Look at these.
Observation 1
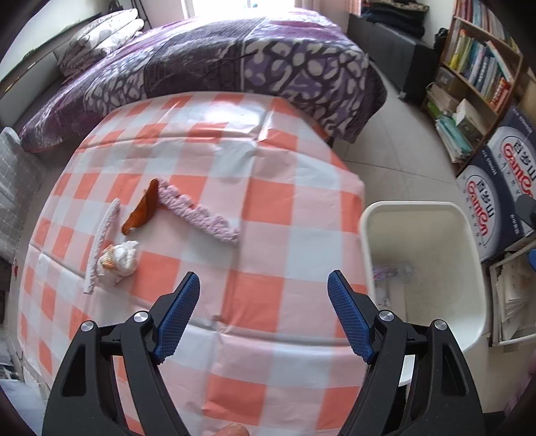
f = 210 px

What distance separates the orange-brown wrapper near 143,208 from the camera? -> Around 220 millimetres.
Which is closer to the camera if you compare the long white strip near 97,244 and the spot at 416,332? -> The spot at 416,332.
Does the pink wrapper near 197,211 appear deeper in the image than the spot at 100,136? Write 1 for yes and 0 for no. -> 0
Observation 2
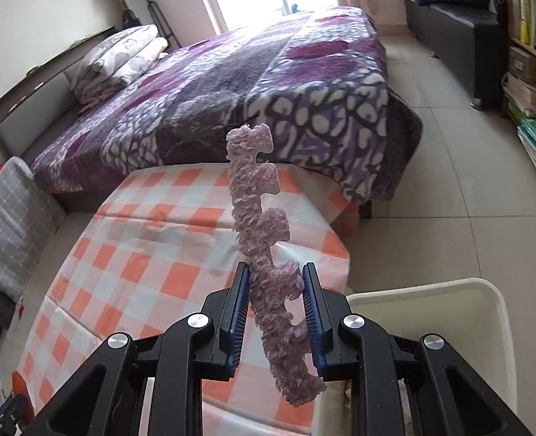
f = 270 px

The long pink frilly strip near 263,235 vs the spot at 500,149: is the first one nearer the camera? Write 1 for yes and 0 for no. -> 1
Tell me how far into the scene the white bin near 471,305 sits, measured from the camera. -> Around 245 millimetres.
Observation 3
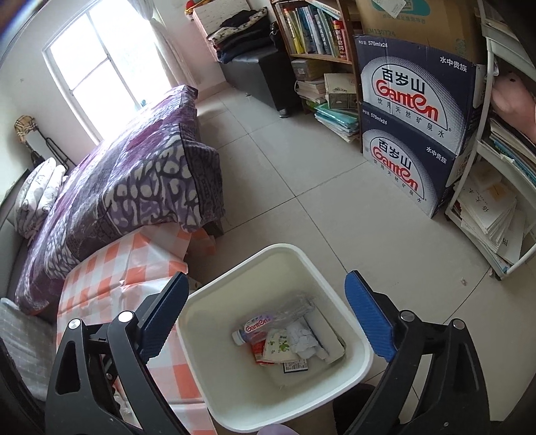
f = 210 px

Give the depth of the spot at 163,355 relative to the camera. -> Around 235 millimetres.
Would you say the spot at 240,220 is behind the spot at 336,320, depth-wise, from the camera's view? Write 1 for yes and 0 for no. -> 1
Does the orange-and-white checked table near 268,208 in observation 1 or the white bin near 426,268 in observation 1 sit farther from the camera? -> The white bin.
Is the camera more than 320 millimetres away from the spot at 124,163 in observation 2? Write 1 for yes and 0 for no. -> 1
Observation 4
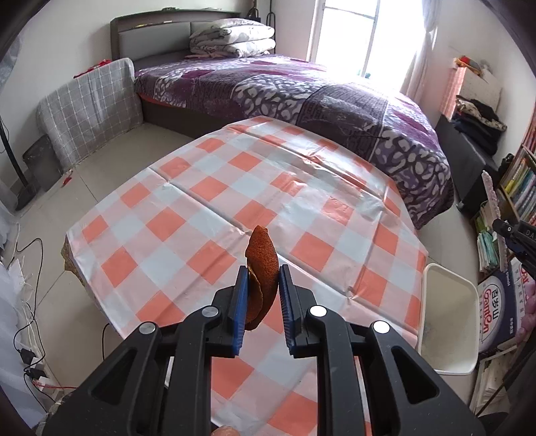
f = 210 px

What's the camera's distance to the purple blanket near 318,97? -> Around 581 millimetres.
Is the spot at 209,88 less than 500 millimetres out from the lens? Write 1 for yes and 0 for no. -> 0
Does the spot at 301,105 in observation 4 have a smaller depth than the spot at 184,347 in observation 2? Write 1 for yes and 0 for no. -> 0
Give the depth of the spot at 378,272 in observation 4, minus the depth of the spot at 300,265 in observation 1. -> 99 millimetres.
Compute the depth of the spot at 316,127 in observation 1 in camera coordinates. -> Around 423 millimetres.
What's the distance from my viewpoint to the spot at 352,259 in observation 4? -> Around 313 millimetres.
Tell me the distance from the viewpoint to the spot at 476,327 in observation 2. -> Around 245 millimetres.
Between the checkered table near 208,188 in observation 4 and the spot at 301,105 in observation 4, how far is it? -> Around 432 millimetres.
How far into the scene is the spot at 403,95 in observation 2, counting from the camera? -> Around 995 millimetres.
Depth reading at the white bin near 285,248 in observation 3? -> Around 290 millimetres.
